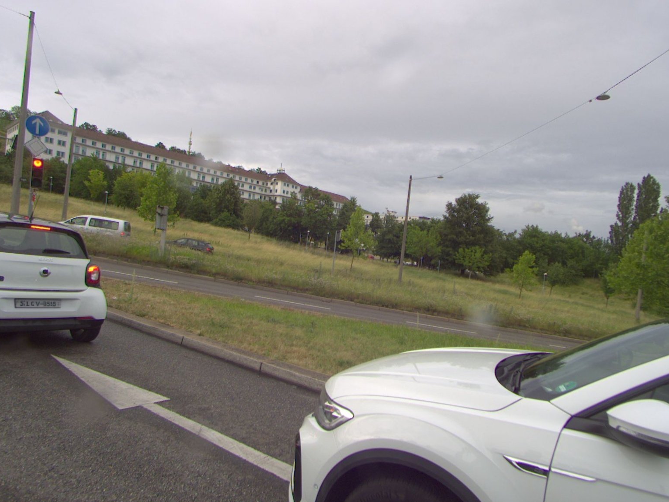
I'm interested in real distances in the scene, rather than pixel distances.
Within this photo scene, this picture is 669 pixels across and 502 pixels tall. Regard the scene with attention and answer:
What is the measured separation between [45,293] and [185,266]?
53.0 feet

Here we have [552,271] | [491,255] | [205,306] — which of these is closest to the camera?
[205,306]

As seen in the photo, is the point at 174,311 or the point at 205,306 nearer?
the point at 174,311

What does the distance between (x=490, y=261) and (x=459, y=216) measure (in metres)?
9.32

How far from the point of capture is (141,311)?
26.2ft

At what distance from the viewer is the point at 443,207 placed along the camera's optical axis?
78.6 metres

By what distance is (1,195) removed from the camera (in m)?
60.8

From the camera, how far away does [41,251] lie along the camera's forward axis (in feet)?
19.8

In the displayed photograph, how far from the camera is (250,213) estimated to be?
64.6 meters

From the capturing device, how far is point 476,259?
73.3 meters

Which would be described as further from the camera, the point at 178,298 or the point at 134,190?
the point at 134,190

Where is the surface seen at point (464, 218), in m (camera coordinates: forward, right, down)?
(74.32, 22.64, -5.52)

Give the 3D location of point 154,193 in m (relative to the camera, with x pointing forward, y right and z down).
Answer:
(43.00, -17.80, -5.51)

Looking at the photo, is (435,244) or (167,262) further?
(435,244)

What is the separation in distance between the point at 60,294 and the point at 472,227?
75.2 metres

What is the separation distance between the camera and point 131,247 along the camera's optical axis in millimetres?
21365

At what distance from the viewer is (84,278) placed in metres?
5.42

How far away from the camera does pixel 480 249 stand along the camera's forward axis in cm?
6775

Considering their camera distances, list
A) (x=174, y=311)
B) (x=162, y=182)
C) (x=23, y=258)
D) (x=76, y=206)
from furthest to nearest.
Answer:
1. (x=76, y=206)
2. (x=162, y=182)
3. (x=174, y=311)
4. (x=23, y=258)

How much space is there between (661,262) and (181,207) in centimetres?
5433

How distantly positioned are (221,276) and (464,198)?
209 feet

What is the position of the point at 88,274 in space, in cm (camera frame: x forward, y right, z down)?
(550, -312, 29)

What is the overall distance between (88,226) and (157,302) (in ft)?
70.9
